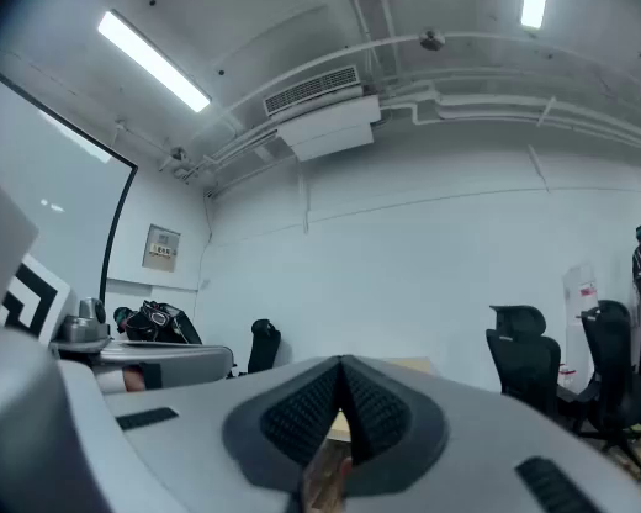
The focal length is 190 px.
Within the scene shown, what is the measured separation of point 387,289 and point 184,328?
2090 millimetres

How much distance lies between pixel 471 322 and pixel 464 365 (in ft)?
1.16

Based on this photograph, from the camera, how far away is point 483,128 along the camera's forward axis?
53.80 inches

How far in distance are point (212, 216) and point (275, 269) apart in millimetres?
1661

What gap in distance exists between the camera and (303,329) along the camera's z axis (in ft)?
5.65

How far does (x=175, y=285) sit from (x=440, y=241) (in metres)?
3.08

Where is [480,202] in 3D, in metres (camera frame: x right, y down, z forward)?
(1.407, -0.500, 1.278)

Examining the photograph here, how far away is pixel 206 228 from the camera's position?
8.811 ft

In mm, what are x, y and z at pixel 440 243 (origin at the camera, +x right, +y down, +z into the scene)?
(1007, -117, 1371)

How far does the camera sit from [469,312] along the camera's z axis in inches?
45.35

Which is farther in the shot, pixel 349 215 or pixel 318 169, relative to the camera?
pixel 318 169

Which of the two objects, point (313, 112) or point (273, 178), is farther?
point (273, 178)

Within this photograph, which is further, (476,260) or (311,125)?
(311,125)

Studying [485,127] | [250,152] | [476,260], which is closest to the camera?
[476,260]

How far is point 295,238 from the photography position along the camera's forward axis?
2.01m

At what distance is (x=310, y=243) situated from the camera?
1.91m

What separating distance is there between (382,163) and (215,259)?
251.3cm

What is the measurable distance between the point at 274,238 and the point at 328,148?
1156 millimetres

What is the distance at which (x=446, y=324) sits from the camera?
1209 mm

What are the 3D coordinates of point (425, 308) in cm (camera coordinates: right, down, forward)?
(84.0, 42.2, 131.2)

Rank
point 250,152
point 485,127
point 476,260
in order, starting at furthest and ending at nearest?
point 250,152 → point 485,127 → point 476,260

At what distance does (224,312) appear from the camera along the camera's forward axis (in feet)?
7.33

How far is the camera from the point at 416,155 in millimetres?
1644
